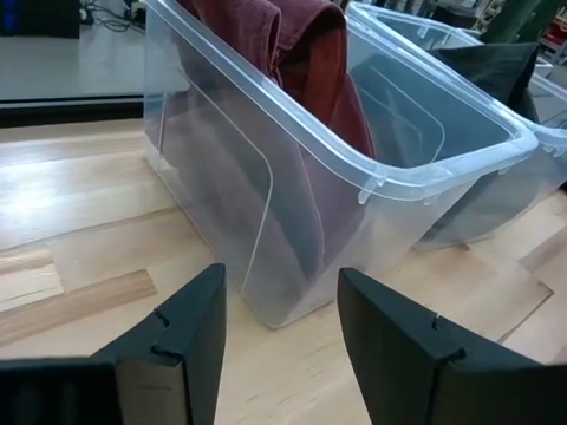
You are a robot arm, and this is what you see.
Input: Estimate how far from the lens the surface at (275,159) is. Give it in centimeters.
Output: 20.3 centimeters
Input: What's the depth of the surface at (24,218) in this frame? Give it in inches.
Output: 10.0 inches
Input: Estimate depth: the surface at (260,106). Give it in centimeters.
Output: 17.8 centimeters
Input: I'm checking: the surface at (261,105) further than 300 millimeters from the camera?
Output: no
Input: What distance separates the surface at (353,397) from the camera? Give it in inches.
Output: 9.6 inches
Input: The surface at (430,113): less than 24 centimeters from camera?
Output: no
